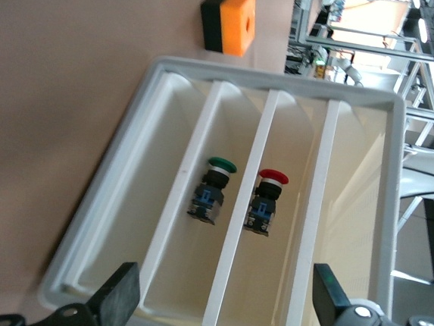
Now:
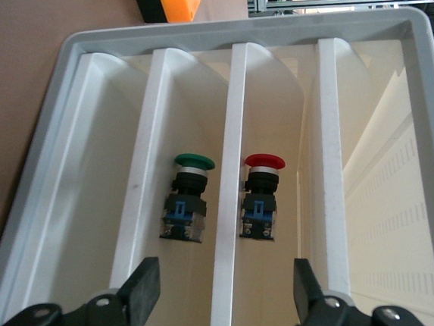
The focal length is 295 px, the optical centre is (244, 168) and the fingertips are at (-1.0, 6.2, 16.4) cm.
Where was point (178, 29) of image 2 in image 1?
[234, 70]
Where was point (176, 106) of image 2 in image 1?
[219, 122]
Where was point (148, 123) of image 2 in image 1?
[200, 131]
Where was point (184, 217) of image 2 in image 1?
[207, 202]
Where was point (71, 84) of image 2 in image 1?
[151, 92]
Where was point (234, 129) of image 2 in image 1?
[258, 148]
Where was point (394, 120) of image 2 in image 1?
[373, 168]
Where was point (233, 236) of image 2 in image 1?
[241, 224]
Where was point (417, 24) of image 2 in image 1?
[397, 106]
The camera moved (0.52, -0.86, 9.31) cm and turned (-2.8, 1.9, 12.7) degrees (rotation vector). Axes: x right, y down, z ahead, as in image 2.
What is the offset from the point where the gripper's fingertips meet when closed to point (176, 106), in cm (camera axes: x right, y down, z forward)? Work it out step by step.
In image 1: (219, 122)
Lens distortion: small
Corrected for the turn = (219, 122) rotated by (2.8, -1.9, -12.7) degrees = (198, 115)
Shift in x = 198 - 176 = 22 px
Pixels from centre = 198 - 244 = -46 px
Depth = (focal length * move right - pixels from centre * move ahead) / shift = (295 * 0.52 - (-46) * 9.31) / 22 = (153.4 - (-428.26)) / 22 = 581.66 / 22 = 26.4 cm
Right of the camera = (x - centre x) * depth / focal length = (176 - 244) * 26.4 / 295 = -6.1 cm
Down from the camera = (y - centre y) * depth / focal length = (106 - 168) * 26.4 / 295 = -5.5 cm
From the fingertips = (right, down, depth) - fingertips = (-6.1, -5.5, 26.4) - (-1.0, 6.2, 16.4) = (-5.1, -11.7, 10.0) cm
If I closed now, would that point be between the fingertips? no
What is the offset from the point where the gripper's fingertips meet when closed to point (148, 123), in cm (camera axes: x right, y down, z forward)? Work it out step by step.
In image 1: (200, 131)
Lens distortion: small
Corrected for the turn = (200, 131) rotated by (2.8, -1.9, -12.7) degrees = (181, 128)
Shift in x = 181 - 148 = 33 px
Pixels from centre = 181 - 244 = -63 px
Depth = (focal length * move right - pixels from centre * move ahead) / shift = (295 * 0.52 - (-63) * 9.31) / 33 = (153.4 - (-586.53)) / 33 = 739.93 / 33 = 22.4 cm
Right of the camera = (x - centre x) * depth / focal length = (148 - 244) * 22.4 / 295 = -7.3 cm
Down from the camera = (y - centre y) * depth / focal length = (123 - 168) * 22.4 / 295 = -3.4 cm
From the fingertips = (right, down, depth) - fingertips = (-7.3, -3.4, 22.4) - (-1.0, 6.2, 16.4) = (-6.3, -9.6, 6.0) cm
If I closed now, would that point be between the fingertips? no
